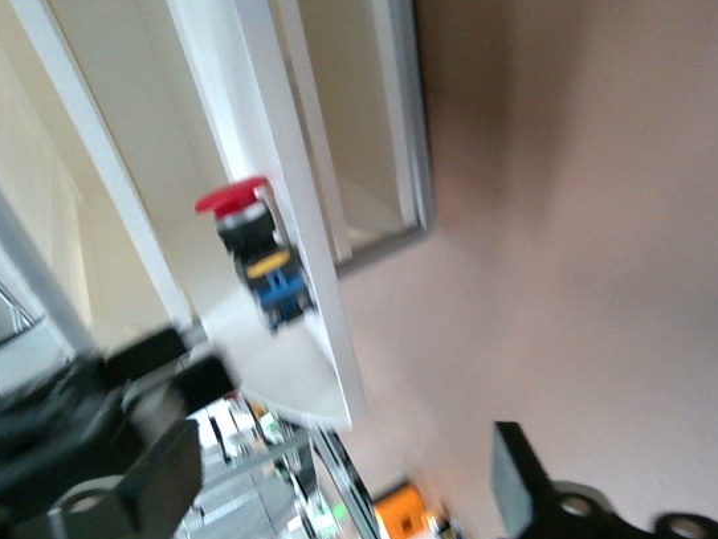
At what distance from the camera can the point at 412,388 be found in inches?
27.30

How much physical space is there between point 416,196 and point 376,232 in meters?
0.051

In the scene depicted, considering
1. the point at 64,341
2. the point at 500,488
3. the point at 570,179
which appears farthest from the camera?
the point at 64,341

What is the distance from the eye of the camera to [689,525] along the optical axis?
0.318 feet

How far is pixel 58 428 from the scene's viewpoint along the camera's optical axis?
23.5 centimetres

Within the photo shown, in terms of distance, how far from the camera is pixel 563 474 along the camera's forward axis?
41.9cm

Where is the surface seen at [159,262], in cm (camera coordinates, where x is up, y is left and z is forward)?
(0.5, 13.6, 35.5)

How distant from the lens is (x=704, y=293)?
234 millimetres

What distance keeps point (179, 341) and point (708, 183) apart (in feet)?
0.964

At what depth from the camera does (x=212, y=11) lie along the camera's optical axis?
227 millimetres

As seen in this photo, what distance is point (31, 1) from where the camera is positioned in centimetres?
25.6

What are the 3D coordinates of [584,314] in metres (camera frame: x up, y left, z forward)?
(-0.028, -0.141, 0.316)

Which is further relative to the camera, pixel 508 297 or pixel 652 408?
pixel 508 297

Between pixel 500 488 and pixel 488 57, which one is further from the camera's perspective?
pixel 488 57

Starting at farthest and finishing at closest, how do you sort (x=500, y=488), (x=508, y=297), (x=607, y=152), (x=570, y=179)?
(x=508, y=297), (x=570, y=179), (x=607, y=152), (x=500, y=488)

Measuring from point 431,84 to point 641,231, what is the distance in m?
0.188

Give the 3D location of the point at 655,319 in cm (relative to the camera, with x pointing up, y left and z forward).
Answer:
(-2.7, -15.8, 26.6)

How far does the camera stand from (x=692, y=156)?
0.213 meters

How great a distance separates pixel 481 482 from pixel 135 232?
1.571 ft

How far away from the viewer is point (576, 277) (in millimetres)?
310

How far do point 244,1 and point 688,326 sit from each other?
25.2cm

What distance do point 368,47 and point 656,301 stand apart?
268 mm
